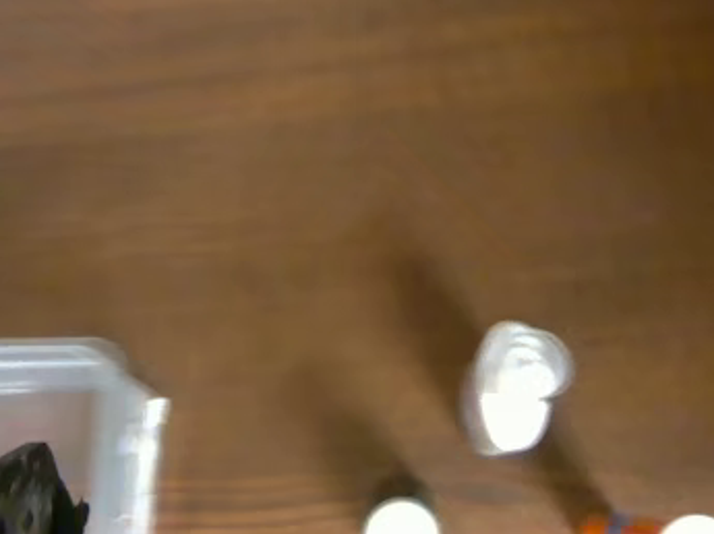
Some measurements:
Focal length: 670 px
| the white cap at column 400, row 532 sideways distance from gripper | right: 0.7 centimetres |
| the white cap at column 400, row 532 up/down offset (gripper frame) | down: 16.4 centimetres |
